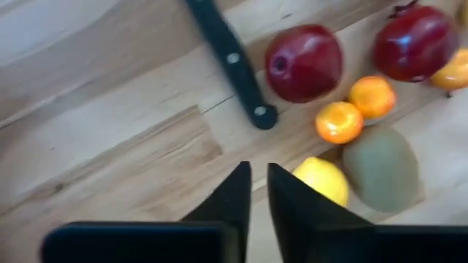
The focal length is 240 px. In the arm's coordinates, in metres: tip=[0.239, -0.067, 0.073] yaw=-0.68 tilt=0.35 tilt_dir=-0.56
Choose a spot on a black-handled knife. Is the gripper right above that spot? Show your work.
Black-handled knife: pixel (262, 112)
Going straight down, the gripper lands at: (216, 131)
Error right in the picture ≈ 0.030 m
Error up in the picture ≈ 0.015 m
Picture right, in the arm's axes = (cos(yaw), sin(yaw)) = (cos(-0.68), sin(-0.68)) = (0.778, -0.629)
Picture up, in the arm's axes = (-sin(yaw), cos(yaw)) = (0.629, 0.778)
Move = error right · picture right + error up · picture up = 0.030 · (0.778, -0.629) + 0.015 · (0.629, 0.778) = (0.033, -0.007) m
Goal = tip + move = (0.239, -0.067) + (0.033, -0.007) = (0.272, -0.074) m
Length of the move = √(0.033² + (-0.007)²) = 0.034 m
Lined up (within 0.02 m)? 0.034 ≥ 0.02, so no
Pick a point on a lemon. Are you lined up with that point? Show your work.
Lemon: pixel (317, 172)
Going straight down, the gripper lands at: (216, 131)
Error right in the picture ≈ 0.066 m
Error up in the picture ≈ -0.028 m
Picture right, in the arm's axes = (cos(yaw), sin(yaw)) = (cos(-0.68), sin(-0.68)) = (0.778, -0.629)
Picture up, in the arm's axes = (-sin(yaw), cos(yaw)) = (0.629, 0.778)
Move = error right · picture right + error up · picture up = 0.066 · (0.778, -0.629) + (-0.028) · (0.629, 0.778) = (0.034, -0.063) m
Goal = tip + move = (0.239, -0.067) + (0.034, -0.063) = (0.273, -0.130) m
Length of the move = √(0.034² + (-0.063)²) = 0.072 m
Lined up (within 0.02 m)? 0.072 ≥ 0.02, so no
